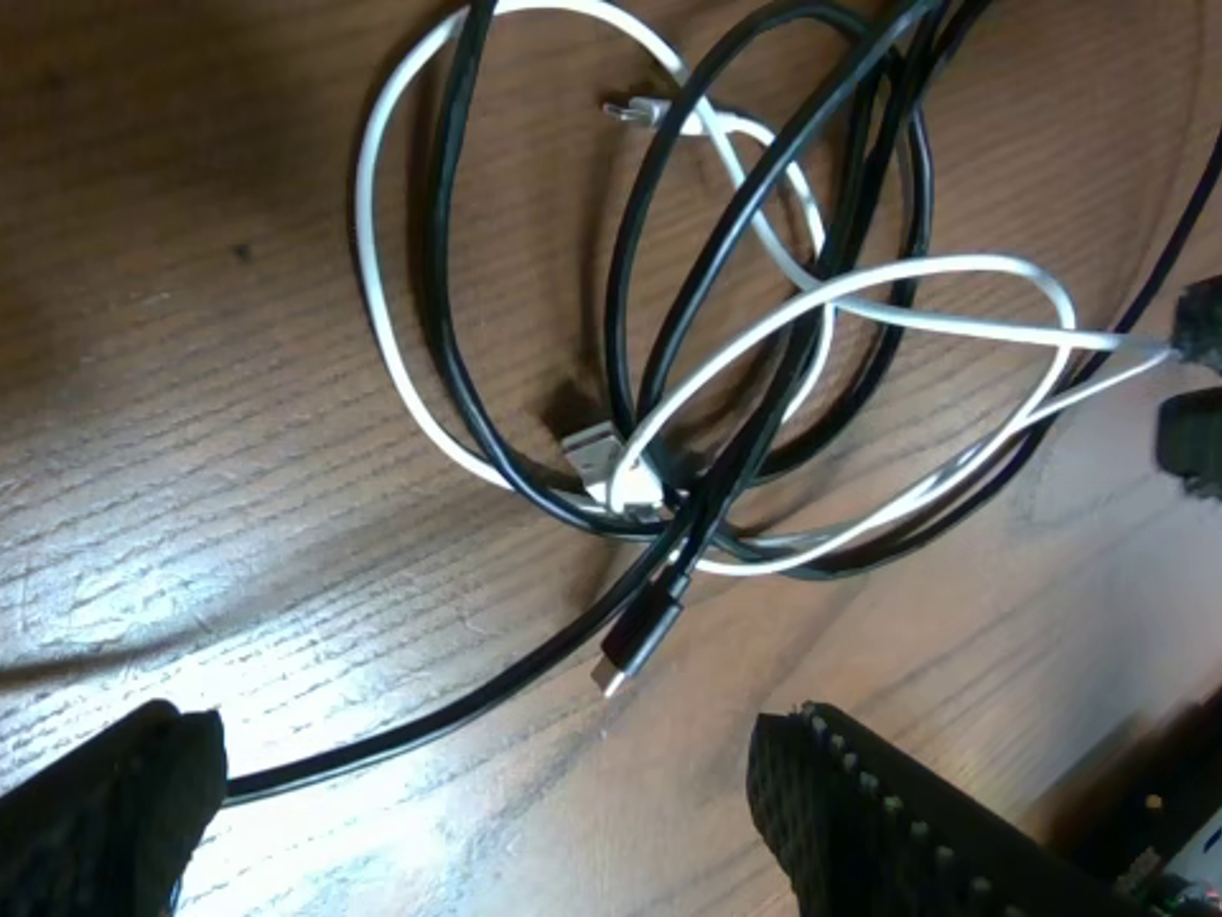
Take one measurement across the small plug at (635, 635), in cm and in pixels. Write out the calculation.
Real span: about 3.2 cm
Opposite edges: (599, 684), (680, 576)
Span in the image = sqrt((680 - 599)^2 + (684 - 576)^2) = 135 px
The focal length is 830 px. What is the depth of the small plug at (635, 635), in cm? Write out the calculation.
Distance from the camera = focal length * real span / span in the image = 830 * 3.2 / 135 = 19.7 cm
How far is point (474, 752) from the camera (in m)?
0.193
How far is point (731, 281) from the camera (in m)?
0.200
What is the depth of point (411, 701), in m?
0.182
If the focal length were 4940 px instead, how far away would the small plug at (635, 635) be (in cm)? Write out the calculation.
Distance from the camera = focal length * real span / span in the image = 4940 * 3.2 / 135 = 117.1 cm
